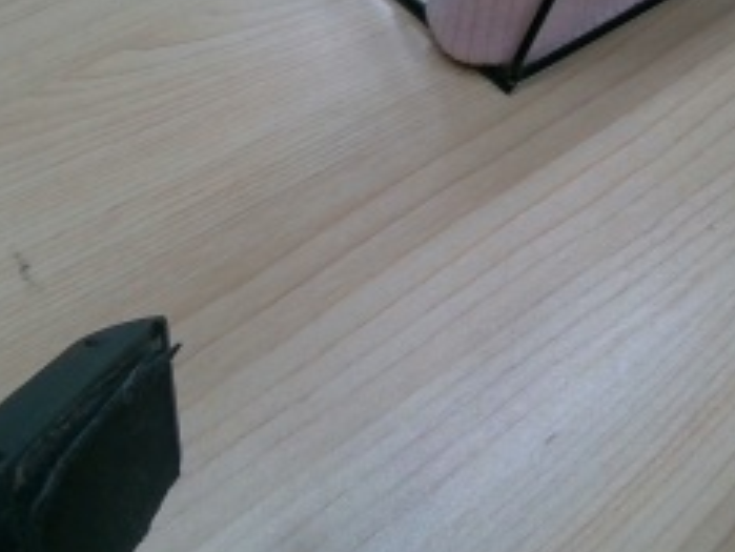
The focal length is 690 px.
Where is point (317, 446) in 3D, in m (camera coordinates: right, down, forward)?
(-0.012, 0.040, 0.160)

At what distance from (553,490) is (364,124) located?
4.79 inches

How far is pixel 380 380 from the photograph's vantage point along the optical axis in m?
0.168

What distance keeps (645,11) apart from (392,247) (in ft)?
0.429

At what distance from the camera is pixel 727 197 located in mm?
194

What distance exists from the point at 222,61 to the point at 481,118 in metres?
0.088

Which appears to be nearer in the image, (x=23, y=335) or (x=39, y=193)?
(x=23, y=335)

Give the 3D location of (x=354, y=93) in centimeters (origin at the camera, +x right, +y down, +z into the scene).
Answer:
(-0.4, -5.8, 22.1)

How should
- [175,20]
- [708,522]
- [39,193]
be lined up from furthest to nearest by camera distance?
1. [175,20]
2. [39,193]
3. [708,522]

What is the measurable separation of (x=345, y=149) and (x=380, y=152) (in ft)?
0.035

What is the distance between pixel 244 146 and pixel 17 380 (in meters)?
0.091

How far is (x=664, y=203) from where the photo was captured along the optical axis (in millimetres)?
193

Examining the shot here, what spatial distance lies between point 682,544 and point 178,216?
6.05 inches

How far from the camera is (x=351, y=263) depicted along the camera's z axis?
0.614 feet

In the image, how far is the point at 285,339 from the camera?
6.91 inches

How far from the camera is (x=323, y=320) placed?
17.8cm

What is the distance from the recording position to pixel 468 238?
19.0 cm

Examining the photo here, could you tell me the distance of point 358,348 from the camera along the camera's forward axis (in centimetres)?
17.3

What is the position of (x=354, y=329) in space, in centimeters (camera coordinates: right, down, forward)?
(-0.3, 1.4, 17.6)

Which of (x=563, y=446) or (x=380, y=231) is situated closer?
(x=563, y=446)

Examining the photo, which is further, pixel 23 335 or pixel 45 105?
pixel 45 105

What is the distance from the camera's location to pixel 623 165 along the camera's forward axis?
20.1cm

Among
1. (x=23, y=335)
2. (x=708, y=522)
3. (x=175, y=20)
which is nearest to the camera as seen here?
(x=708, y=522)
